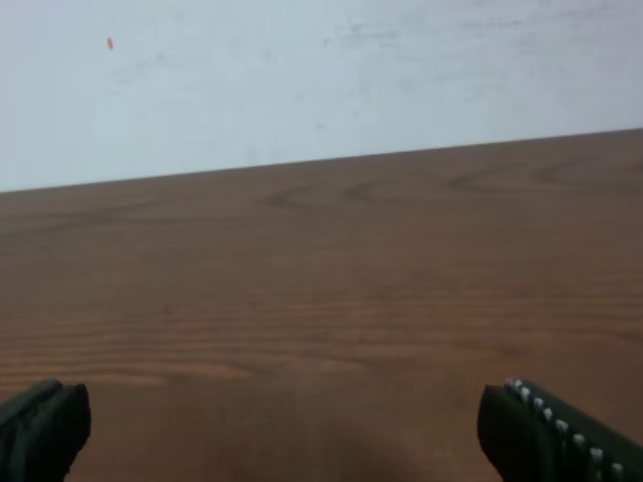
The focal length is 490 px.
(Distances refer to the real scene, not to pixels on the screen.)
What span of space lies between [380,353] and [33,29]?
50.6cm

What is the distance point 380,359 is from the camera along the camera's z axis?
32.4 cm

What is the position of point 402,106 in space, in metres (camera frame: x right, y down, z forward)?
(0.096, -0.161, 0.586)

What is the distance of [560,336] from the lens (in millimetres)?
332

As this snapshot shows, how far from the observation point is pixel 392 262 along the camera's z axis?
0.416m

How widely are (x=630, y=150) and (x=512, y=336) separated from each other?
365mm

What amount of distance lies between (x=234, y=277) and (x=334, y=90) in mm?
277

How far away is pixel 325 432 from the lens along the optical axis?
0.278 metres

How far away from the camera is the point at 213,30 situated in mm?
524

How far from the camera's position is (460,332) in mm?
341

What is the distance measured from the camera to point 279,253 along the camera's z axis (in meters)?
0.438

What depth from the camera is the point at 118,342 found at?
1.149 ft

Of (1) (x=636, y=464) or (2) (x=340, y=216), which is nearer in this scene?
(1) (x=636, y=464)

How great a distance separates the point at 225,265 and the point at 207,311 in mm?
61

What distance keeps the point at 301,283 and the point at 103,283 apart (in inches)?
7.00

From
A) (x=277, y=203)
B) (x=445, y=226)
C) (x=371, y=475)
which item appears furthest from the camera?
(x=277, y=203)

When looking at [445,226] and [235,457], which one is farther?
[445,226]

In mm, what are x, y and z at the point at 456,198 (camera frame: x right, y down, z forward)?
(136, -43, 504)

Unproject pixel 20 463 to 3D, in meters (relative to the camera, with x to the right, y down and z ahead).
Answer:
(-0.049, 0.036, 0.075)

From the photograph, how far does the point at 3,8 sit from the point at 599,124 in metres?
0.707

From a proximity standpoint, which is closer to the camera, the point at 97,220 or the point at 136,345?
the point at 136,345

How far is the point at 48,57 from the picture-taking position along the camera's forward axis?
523 millimetres

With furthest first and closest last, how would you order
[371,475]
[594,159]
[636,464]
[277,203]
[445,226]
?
[594,159], [277,203], [445,226], [371,475], [636,464]
